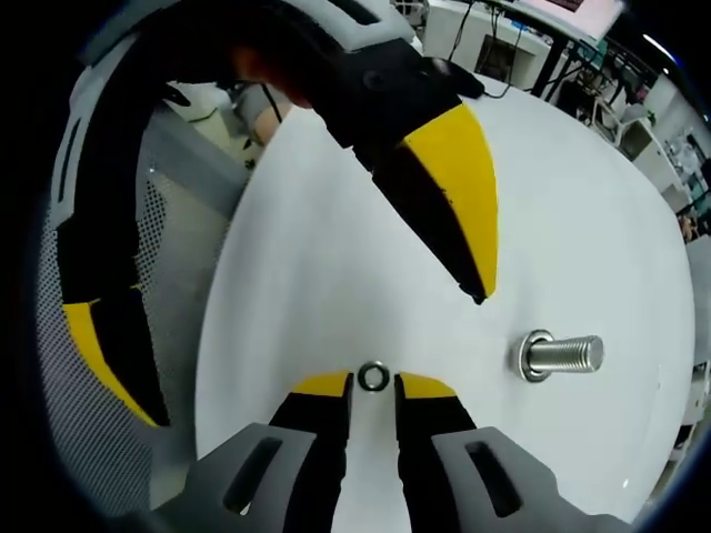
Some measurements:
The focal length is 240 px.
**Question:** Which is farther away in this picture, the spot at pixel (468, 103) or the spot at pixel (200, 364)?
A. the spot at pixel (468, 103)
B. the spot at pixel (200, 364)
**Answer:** A.

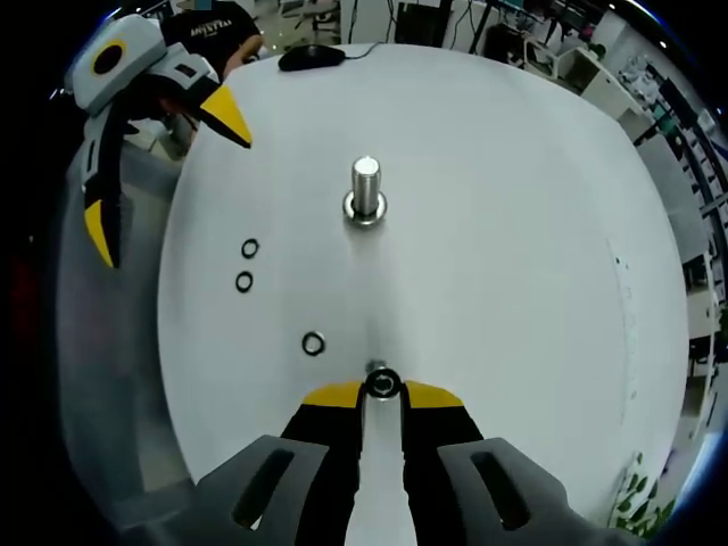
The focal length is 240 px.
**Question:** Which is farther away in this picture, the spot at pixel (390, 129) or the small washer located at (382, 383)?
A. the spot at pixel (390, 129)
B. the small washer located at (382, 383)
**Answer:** A.

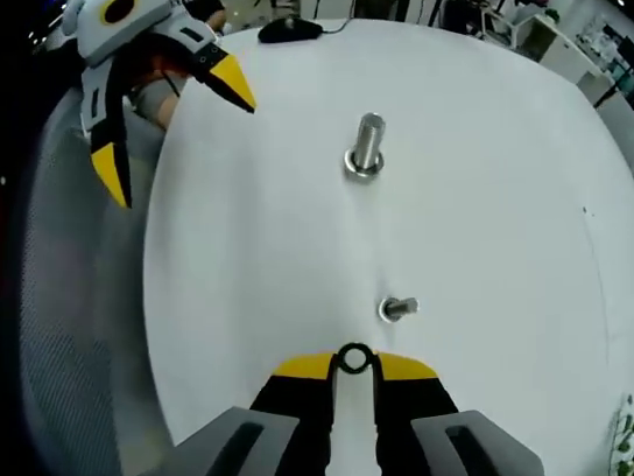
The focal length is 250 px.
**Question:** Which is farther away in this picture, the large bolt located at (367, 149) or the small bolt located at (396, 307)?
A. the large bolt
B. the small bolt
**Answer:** A.

